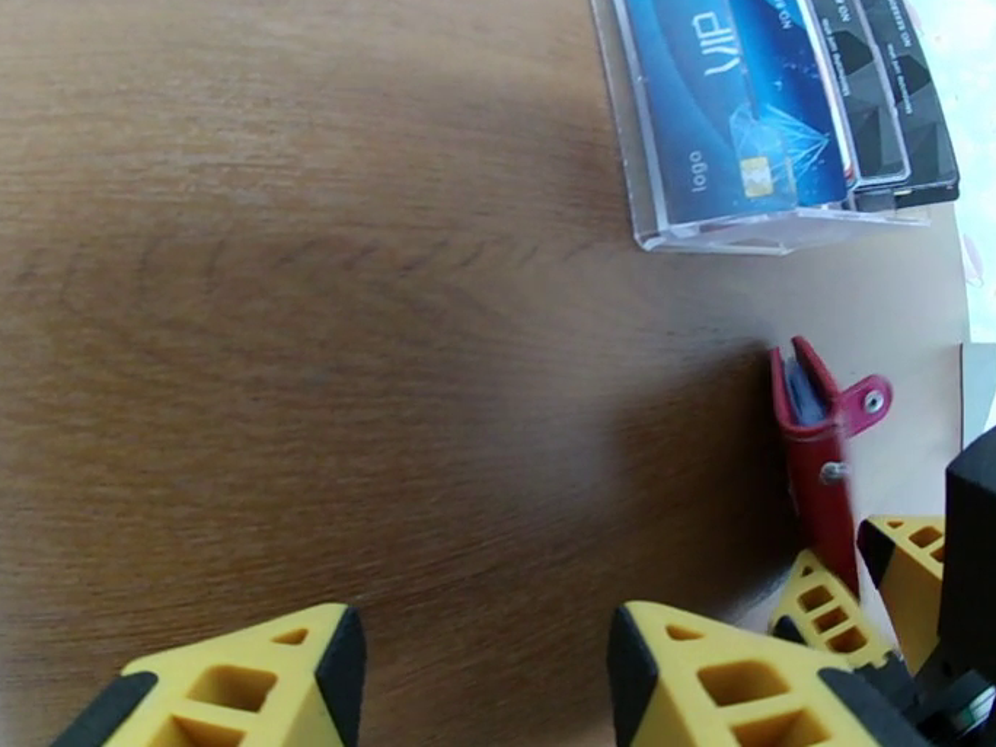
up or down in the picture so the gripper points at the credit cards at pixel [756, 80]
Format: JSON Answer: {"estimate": "up"}
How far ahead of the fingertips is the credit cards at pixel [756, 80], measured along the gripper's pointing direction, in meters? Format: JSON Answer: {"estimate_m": 0.111}
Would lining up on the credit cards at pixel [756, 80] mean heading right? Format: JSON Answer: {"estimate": true}
